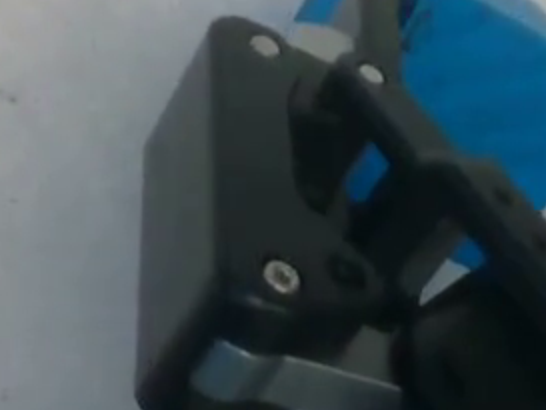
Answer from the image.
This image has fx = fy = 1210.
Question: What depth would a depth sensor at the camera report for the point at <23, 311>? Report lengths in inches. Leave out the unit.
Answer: 11.4

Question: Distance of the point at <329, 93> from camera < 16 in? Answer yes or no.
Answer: Yes.

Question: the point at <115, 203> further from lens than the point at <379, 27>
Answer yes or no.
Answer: Yes.

